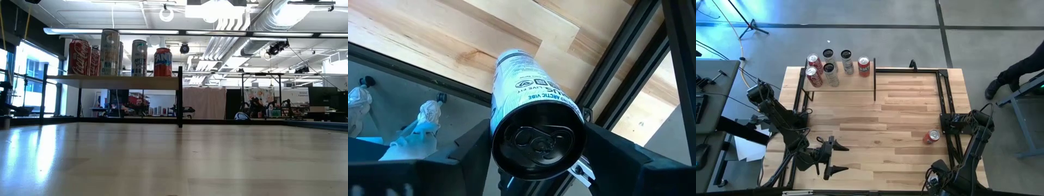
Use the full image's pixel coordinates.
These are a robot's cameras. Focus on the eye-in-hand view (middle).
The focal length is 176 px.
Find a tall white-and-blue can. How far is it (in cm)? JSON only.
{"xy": [530, 103], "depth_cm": 8.6}
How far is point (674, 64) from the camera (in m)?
0.16
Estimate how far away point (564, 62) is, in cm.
24.9
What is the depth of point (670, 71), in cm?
26.8
